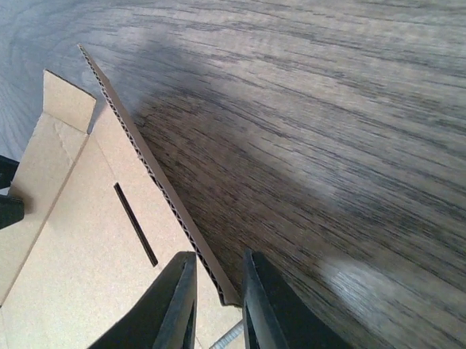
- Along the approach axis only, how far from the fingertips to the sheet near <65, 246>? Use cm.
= 8.2
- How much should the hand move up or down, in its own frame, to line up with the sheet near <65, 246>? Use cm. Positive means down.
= 6.3
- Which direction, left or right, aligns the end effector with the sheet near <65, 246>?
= left
